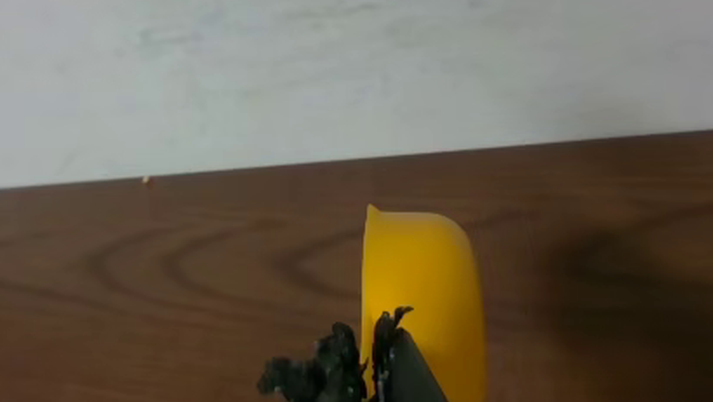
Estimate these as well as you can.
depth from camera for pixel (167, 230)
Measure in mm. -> Looks like 503mm.
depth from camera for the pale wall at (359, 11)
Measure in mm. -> Looks like 373mm.
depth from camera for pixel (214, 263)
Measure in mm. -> Looks like 459mm.
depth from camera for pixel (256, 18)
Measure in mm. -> Looks like 393mm.
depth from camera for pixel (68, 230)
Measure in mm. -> Looks like 551mm.
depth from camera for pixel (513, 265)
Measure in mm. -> Looks like 372mm.
